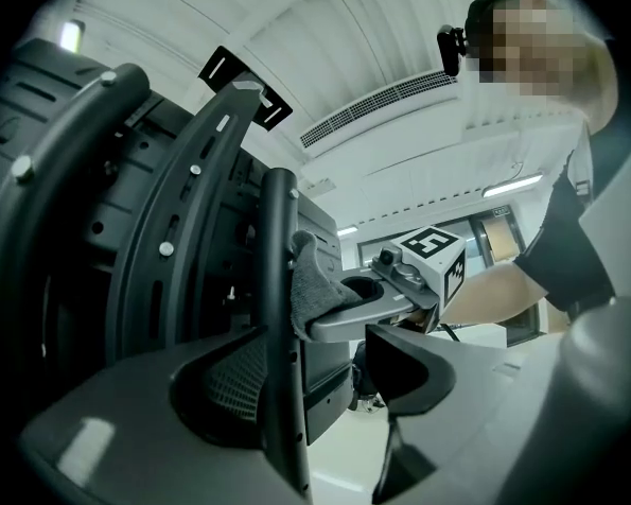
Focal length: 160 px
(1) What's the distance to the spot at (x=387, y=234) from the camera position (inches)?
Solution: About 135.6 inches from the camera.
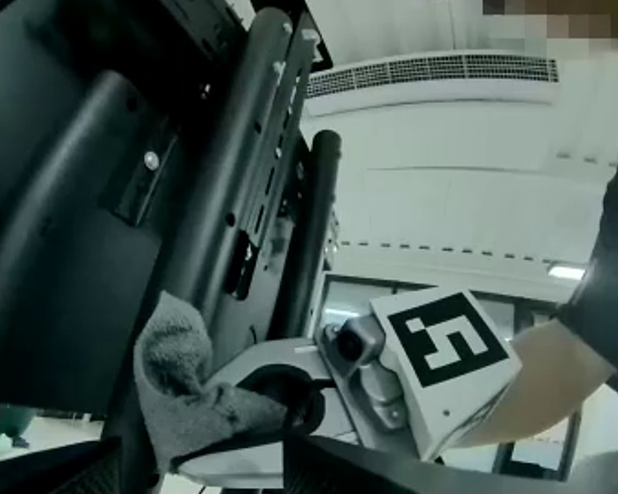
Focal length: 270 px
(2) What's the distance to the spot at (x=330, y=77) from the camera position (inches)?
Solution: About 63.1 inches from the camera.
